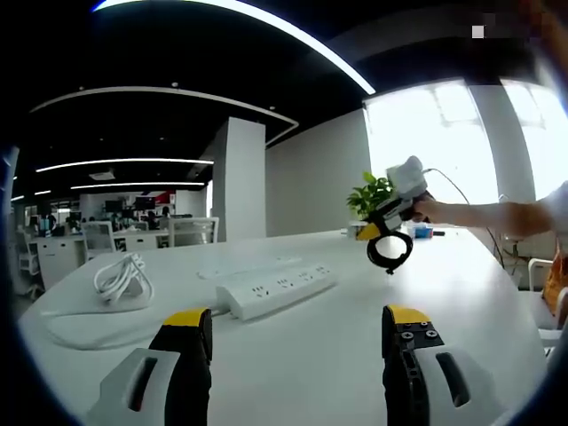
> Which of the two, pixel (352,378) or the strip near (275,291), is further from the camera?
1. pixel (352,378)
2. the strip near (275,291)
2. the strip near (275,291)
> Order pixel (228,263) and pixel (298,148) by distance to the camera: which is closest?
1. pixel (298,148)
2. pixel (228,263)
2. pixel (228,263)
> What's the distance from my viewpoint to pixel (252,155)?
1. 163.6 cm
2. 290.8 cm
3. 92.0 cm
4. 516.9 cm
2. 290.8 cm
> From this vantage point, how far off is pixel (398,319)?
1. 7.3 cm
2. 4.6 cm
1. 7.3 cm
